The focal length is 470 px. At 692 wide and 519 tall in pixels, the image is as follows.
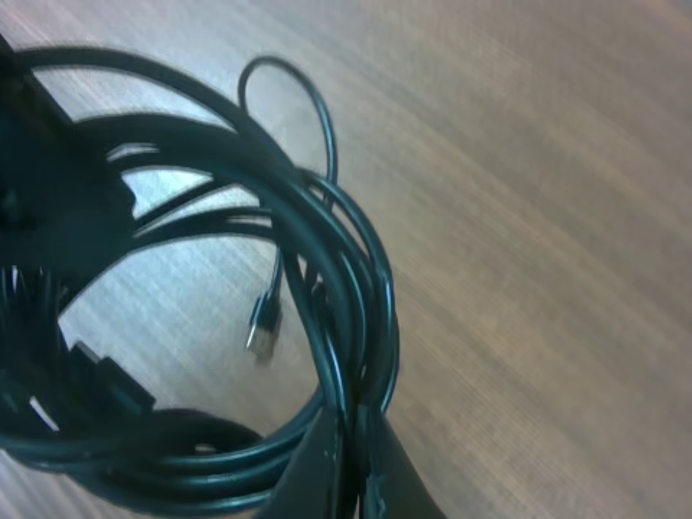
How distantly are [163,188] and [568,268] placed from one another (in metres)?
0.255

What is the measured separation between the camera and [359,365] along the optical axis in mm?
101

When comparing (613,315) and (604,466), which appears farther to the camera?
(613,315)

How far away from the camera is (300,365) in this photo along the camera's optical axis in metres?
0.258

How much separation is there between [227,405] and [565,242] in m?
0.225

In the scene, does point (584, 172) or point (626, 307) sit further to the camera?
point (584, 172)

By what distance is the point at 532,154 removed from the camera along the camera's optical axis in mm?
313

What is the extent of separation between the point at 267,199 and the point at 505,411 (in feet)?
0.681

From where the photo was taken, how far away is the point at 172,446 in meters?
0.105

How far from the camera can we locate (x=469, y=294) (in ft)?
0.910

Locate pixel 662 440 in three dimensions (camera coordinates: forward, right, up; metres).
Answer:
(0.254, 0.175, -0.100)

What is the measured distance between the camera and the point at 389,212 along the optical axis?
0.293 meters

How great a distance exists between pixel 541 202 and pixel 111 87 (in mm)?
295

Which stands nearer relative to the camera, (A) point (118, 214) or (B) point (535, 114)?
(A) point (118, 214)

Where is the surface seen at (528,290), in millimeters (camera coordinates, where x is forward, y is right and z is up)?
(280, 110, -19)

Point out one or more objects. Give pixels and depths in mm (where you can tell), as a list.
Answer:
- small plug (263, 336): 263 mm
- cables (335, 274)

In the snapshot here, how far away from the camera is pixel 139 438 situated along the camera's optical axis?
10.0 cm

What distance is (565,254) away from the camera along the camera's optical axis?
0.289 metres
